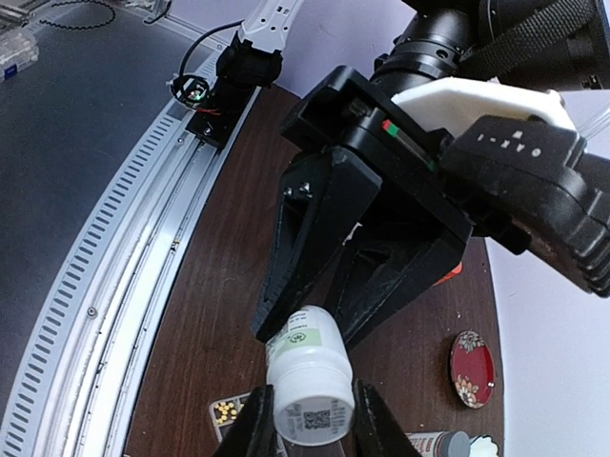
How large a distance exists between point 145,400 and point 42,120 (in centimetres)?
39.3

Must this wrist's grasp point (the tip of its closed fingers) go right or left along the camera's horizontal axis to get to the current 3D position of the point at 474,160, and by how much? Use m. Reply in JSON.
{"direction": "right", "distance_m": 0.038}

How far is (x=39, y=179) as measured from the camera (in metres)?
0.301

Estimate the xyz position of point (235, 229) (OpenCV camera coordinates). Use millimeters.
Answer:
(-99, 6, 429)

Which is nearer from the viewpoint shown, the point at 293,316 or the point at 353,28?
the point at 293,316

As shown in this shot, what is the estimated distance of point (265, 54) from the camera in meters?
0.411

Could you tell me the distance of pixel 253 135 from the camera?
20.92 inches

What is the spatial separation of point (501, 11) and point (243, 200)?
40.2cm

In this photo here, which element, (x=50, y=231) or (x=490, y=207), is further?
(x=50, y=231)

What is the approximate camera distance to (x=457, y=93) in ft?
0.282

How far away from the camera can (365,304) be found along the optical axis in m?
0.129

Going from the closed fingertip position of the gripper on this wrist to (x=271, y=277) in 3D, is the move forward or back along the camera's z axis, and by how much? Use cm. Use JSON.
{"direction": "forward", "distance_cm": 4.0}

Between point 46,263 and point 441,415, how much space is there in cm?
61.5

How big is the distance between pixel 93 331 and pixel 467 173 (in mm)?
355

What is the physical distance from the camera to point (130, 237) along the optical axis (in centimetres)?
34.3

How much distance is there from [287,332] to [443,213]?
0.074 metres

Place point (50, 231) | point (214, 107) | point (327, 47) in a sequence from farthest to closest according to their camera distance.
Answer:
1. point (327, 47)
2. point (214, 107)
3. point (50, 231)

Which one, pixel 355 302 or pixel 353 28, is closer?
pixel 355 302

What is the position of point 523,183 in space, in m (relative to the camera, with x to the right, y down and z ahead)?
(0.041, -0.008, 0.052)

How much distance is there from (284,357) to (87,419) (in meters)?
0.291

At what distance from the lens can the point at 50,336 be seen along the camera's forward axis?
0.243m

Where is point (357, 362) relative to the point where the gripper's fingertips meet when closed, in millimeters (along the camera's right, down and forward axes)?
(66, 139, 335)

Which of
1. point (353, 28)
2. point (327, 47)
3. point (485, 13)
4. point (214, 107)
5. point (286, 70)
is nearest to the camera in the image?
point (485, 13)

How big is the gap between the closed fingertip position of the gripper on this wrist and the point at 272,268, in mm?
60

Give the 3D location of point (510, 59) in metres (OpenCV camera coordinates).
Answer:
(0.086, -0.071, 0.107)

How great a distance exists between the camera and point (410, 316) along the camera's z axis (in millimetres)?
523

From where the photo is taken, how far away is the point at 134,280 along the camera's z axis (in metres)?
0.325
